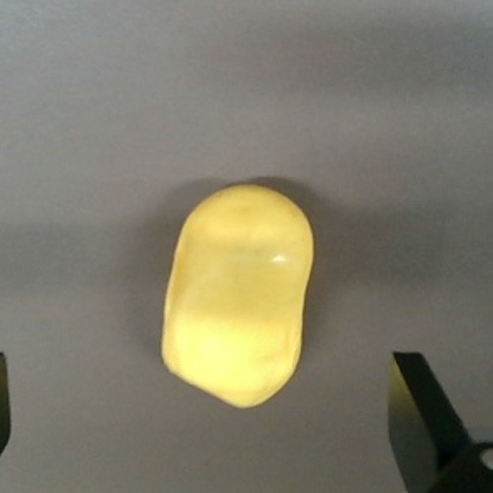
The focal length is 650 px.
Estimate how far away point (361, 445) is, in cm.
30.3
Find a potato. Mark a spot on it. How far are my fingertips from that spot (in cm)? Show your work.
Where the fingertips would meet: pixel (200, 395), depth ≈ 16.4 cm
Potato: pixel (236, 291), depth ≈ 24.3 cm
Forward = object depth - fingertip depth = 24.3 - 16.4 = 7.9 cm
Right of the fingertips ≈ 0.9 cm
Down from the fingertips ≈ -0.9 cm
Total distance = √(forward² + right² + down²) = √(7.9² + 0.9² + (-0.9)²) = 8.0 cm
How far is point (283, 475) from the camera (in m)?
0.31
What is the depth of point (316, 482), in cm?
30.7
